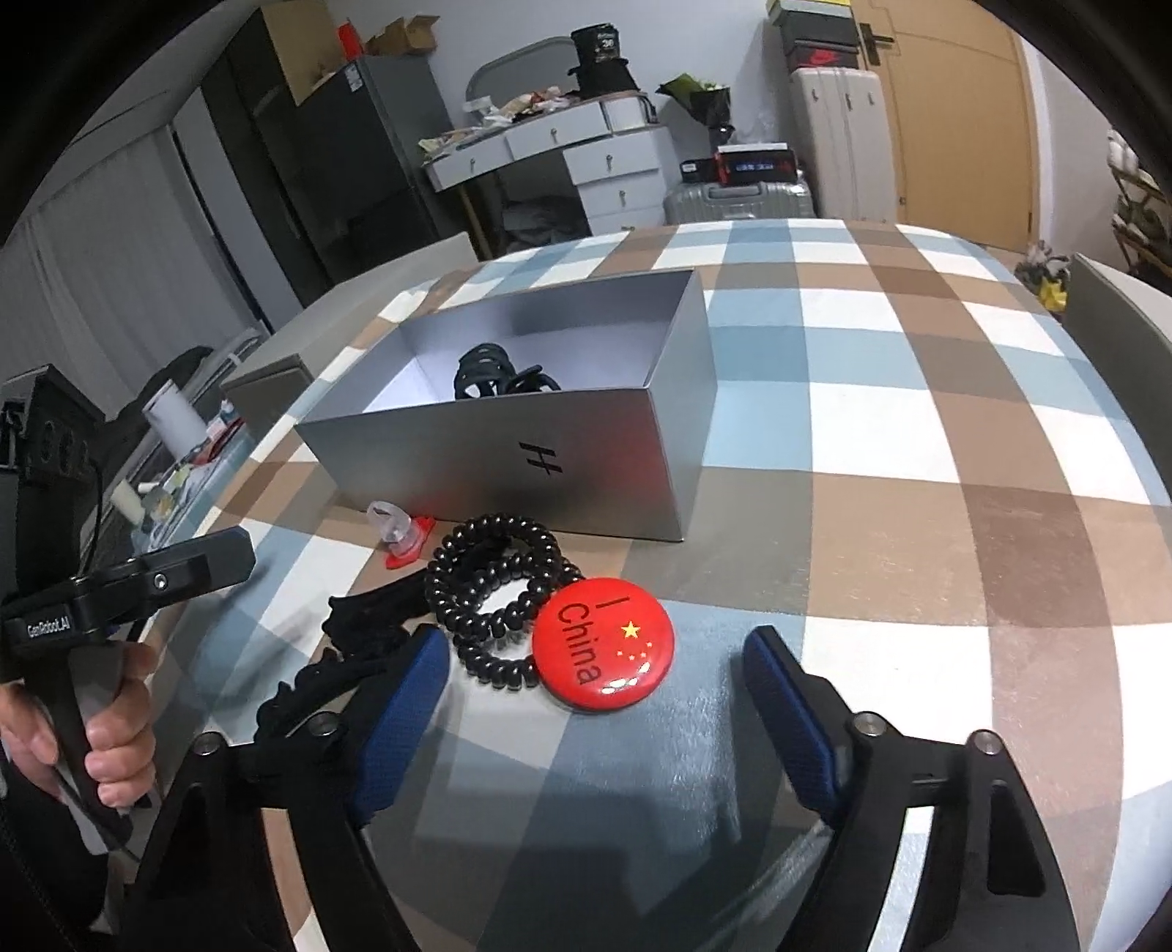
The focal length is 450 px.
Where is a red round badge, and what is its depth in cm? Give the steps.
Pixel: (604, 639)
Endpoints: (532, 644), (673, 644)
Span in pixels = 673 − 532 = 141 px
Real span ≈ 4.2 cm
Depth = focal length × real span ÷ span in pixels = 450 × 4.2 ÷ 141 = 13.4 cm
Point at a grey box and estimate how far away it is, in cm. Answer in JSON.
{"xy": [608, 454], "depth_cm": 13.5}
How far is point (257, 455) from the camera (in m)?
0.347
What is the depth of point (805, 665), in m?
0.114
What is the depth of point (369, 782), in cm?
6.1
